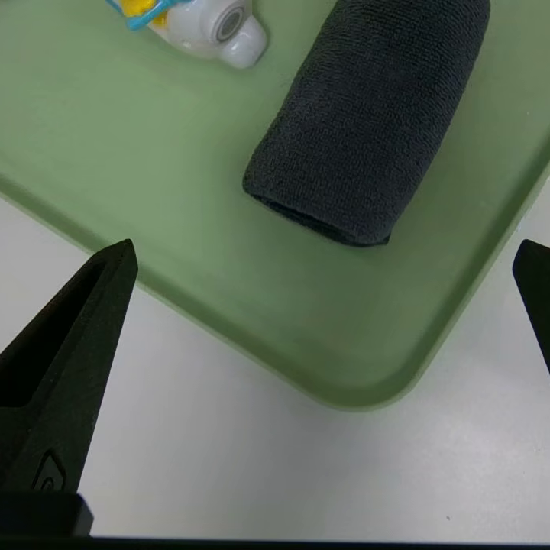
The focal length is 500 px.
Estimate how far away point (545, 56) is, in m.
0.211
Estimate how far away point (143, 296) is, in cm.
26.1
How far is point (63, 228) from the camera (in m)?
0.265
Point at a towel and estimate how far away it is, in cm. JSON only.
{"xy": [367, 114], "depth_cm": 17.9}
